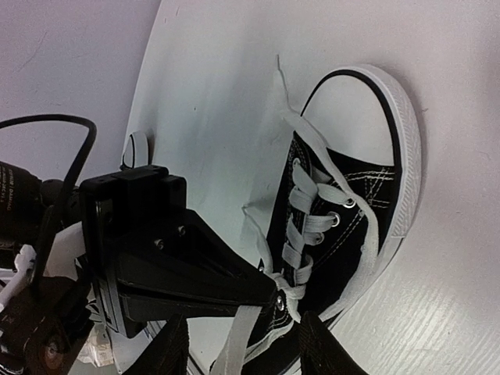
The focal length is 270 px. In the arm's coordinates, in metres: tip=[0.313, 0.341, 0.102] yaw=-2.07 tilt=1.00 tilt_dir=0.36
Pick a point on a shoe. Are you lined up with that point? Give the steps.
Shoe: at (348, 197)
Going straight down, the gripper lands at: (346, 285)
Offset right in the picture ≈ 0.007 m
Offset up in the picture ≈ 0.050 m
Picture right, in the arm's axes = (cos(yaw), sin(yaw)) = (cos(-2.07), sin(-2.07)) = (-0.479, -0.878)
Picture up, in the arm's axes = (-sin(yaw), cos(yaw)) = (0.878, -0.479)
Move = offset right × picture right + offset up × picture up = 0.007 × (-0.479, -0.878) + 0.050 × (0.878, -0.479) = (0.041, -0.030) m
Goal = tip + move = (0.313, 0.341) + (0.041, -0.030) = (0.354, 0.311) m
Length of the move = √(0.041² + (-0.030)²) = 0.051 m
Lined up (within 0.02 m)? 0.051 ≥ 0.02, so no
